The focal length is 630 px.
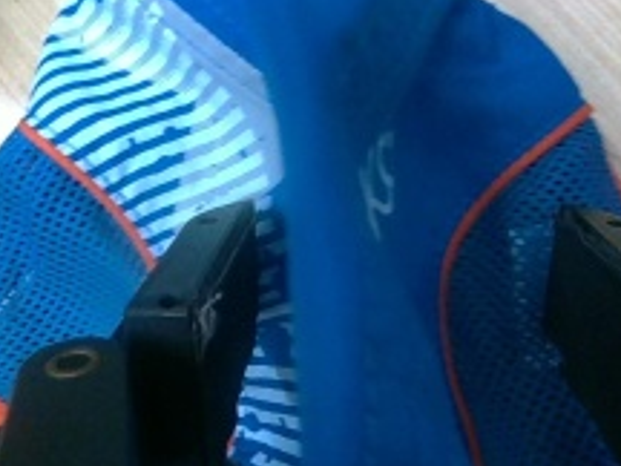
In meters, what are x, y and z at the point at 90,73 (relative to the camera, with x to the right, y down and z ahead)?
(-0.033, -0.024, 0.096)

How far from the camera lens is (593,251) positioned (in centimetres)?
8.4

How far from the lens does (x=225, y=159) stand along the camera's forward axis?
9.2cm

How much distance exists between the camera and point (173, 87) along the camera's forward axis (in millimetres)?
92

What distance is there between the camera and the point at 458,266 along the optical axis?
0.097m

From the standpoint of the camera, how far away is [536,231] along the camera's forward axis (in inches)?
3.85

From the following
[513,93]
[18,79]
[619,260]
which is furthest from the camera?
[18,79]

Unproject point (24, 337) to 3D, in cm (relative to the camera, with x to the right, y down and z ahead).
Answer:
(-4.6, 1.7, 10.4)

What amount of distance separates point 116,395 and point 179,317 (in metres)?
0.010

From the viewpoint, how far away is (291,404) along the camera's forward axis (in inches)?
3.81

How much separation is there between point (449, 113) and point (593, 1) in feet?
0.222

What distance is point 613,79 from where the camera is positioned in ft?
0.497

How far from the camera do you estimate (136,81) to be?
0.308 feet

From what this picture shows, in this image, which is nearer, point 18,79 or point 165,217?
point 165,217

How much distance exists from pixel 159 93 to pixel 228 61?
1.6 cm

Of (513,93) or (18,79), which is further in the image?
(18,79)

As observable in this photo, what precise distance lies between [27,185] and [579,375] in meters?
0.088
